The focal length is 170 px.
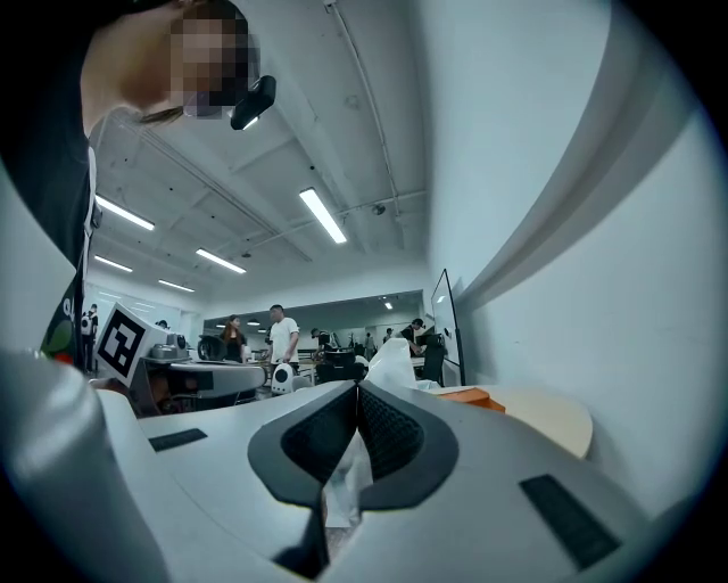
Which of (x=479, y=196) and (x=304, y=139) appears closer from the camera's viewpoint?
(x=479, y=196)

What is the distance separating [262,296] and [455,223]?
16.205 ft

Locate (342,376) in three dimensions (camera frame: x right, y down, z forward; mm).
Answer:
(-203, 868, 1692)

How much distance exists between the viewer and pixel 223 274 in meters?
5.066

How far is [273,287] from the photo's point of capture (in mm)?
4504

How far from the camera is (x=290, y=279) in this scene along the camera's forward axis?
4433mm

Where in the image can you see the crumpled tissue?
(345, 490)

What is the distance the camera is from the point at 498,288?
1.074 meters

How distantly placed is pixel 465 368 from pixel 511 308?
1.457m

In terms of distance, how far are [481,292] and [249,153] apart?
3.165 m

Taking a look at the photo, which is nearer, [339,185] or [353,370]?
[353,370]

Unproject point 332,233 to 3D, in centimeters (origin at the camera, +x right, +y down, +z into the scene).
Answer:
(-47.5, -95.5, 264.8)

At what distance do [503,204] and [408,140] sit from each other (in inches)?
62.90

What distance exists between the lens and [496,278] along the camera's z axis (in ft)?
3.568

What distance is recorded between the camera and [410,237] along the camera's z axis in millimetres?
3399

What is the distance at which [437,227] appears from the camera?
2052 mm

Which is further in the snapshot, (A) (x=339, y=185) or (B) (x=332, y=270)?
(B) (x=332, y=270)

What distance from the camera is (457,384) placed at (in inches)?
91.86
